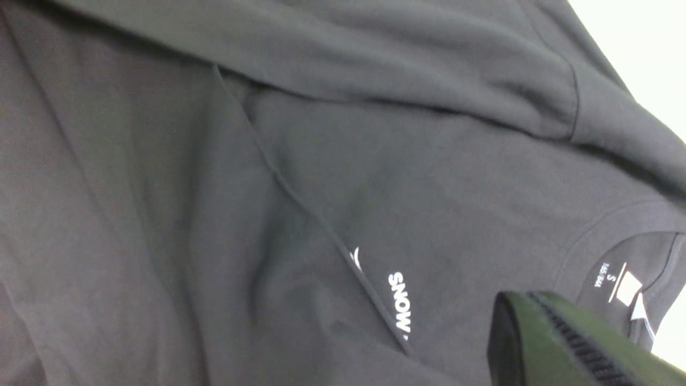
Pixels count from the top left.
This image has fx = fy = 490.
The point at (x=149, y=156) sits 256 millimeters from the camera.
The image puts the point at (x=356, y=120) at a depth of 280 millimeters.
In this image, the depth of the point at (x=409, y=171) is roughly 279 millimeters.
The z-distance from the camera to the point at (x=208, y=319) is 249 millimeters.
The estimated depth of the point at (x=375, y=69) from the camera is 274 millimeters.
